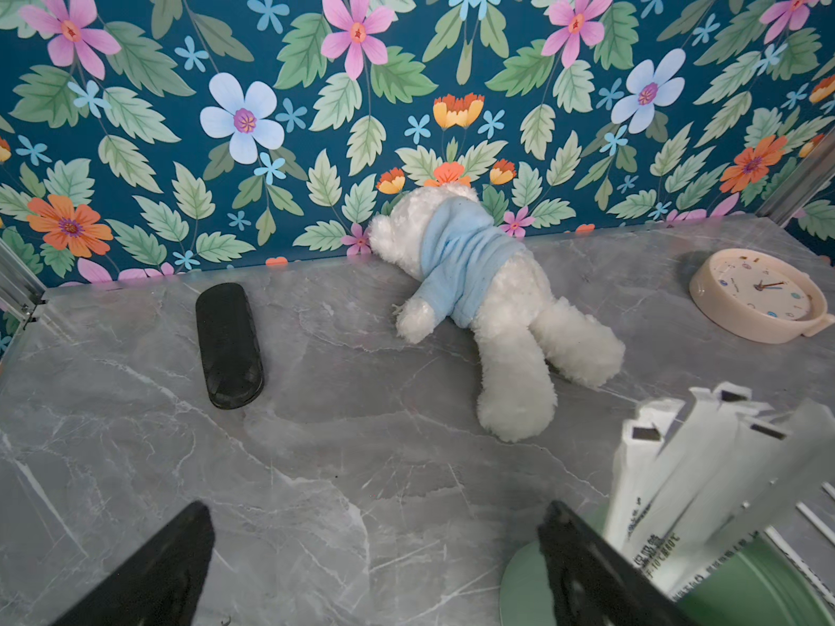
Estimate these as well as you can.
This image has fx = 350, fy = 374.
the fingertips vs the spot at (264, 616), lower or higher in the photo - Higher.
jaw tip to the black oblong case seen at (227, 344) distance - 34.1 centimetres.
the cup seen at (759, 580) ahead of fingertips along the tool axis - 3.7 centimetres.
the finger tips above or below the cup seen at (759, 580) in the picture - Above.
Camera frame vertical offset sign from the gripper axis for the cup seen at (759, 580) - Down.
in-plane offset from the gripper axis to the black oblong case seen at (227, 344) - 17.0 centimetres left, 11.2 centimetres down.
